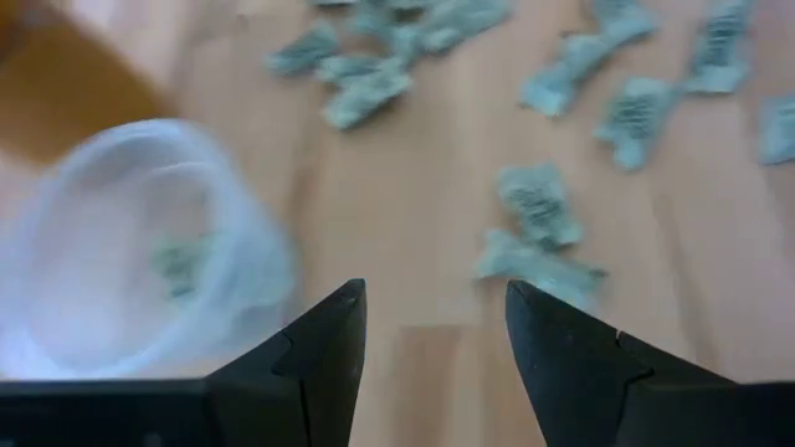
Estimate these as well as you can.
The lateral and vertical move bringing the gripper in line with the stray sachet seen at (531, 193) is 2.2 inches right and 0.1 inches up.
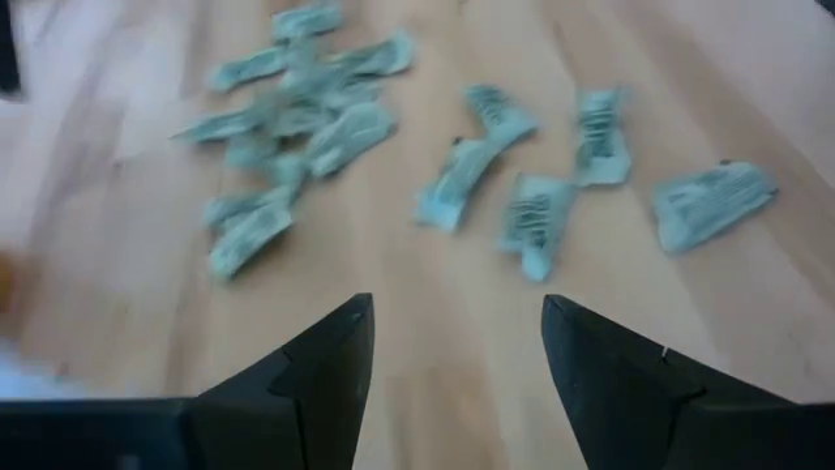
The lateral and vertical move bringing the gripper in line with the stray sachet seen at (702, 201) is 4.5 inches right and 0.3 inches up.
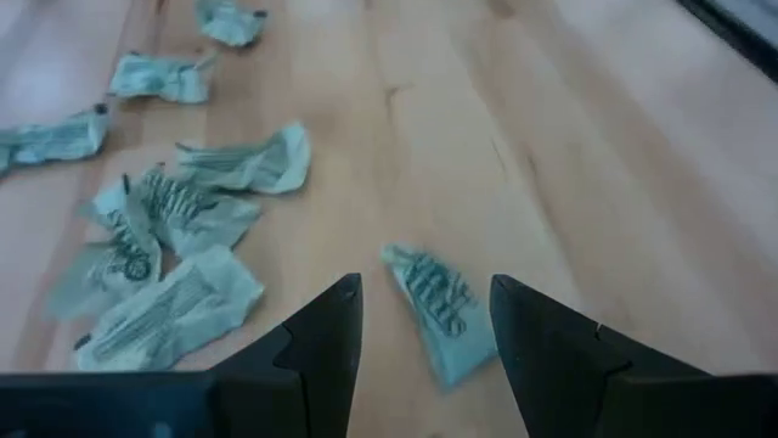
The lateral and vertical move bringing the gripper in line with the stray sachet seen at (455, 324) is 0.4 inches right and 0.6 inches down.
